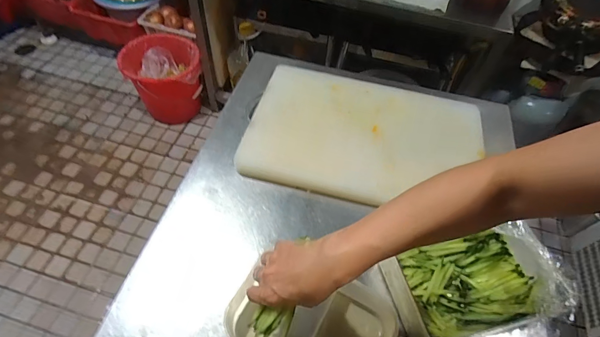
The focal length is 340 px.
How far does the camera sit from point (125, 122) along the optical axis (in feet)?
5.351

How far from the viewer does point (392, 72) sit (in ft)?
5.069

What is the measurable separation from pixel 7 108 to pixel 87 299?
1.054 metres

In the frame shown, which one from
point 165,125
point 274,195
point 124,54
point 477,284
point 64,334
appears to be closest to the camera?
point 477,284

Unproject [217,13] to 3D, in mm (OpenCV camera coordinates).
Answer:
(-340, -643, 1416)

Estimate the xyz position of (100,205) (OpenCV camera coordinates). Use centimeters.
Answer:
(-78.8, 14.7, 136.1)

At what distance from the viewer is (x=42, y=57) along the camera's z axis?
1.846 metres

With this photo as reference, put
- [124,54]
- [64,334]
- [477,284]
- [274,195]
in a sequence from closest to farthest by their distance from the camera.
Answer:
1. [477,284]
2. [274,195]
3. [64,334]
4. [124,54]

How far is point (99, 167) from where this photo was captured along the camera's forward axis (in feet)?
4.774

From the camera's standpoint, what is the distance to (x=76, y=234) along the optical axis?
1.288m

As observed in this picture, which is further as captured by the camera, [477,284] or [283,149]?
[283,149]

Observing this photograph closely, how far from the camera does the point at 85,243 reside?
126.9 cm

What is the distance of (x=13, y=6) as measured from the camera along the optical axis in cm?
176.4

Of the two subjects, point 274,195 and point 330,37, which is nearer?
point 274,195

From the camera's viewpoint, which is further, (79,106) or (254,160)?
(79,106)

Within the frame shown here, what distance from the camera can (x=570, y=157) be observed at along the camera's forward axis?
0.888 ft

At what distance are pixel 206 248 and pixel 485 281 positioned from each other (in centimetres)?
41.7

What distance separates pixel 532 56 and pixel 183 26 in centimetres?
141.0

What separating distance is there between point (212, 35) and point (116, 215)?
841mm

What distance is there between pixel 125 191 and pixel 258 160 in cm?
102.7

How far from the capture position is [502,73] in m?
1.190

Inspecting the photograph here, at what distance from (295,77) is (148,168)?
39.85 inches

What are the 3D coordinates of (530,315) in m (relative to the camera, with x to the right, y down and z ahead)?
(0.303, 0.194, 0.443)
